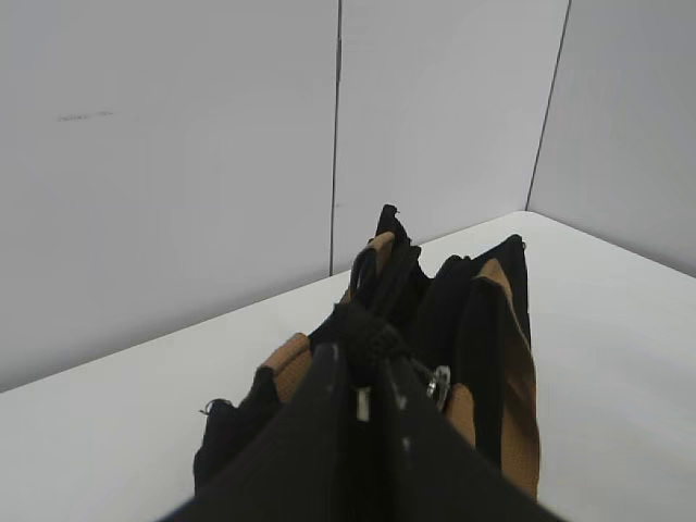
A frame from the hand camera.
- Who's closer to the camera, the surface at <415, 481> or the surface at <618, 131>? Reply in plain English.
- Between the surface at <415, 481> and the surface at <618, 131>, the one that comes first in depth is the surface at <415, 481>.
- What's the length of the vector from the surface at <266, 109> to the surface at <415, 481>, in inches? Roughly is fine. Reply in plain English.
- Going straight from the surface at <266, 109> to the surface at <415, 481> covers 20 inches.
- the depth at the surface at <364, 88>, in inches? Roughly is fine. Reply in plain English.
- The depth of the surface at <364, 88> is 24 inches.
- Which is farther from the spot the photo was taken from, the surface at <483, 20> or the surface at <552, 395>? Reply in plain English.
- From the camera's viewpoint, the farther of the surface at <483, 20> and the surface at <552, 395> is the surface at <483, 20>.
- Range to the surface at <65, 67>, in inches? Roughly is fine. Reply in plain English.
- Looking through the camera, the surface at <65, 67> is about 17 inches away.
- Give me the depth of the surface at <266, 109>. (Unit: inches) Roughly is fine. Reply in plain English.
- The surface at <266, 109> is at a depth of 21 inches.
